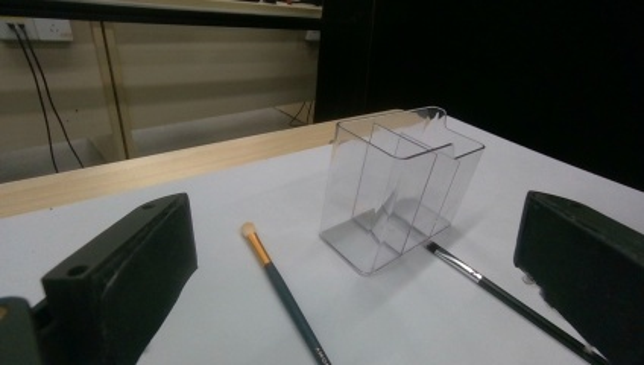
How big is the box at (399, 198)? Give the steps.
Real size ≈ 13.4 cm
Endpoints: (390, 263), (413, 110)
Size in the image = √((413 − 390)² + (263 − 110)²) = 155 px
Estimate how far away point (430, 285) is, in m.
0.25
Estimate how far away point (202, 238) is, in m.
0.26
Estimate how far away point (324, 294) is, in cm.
23.0
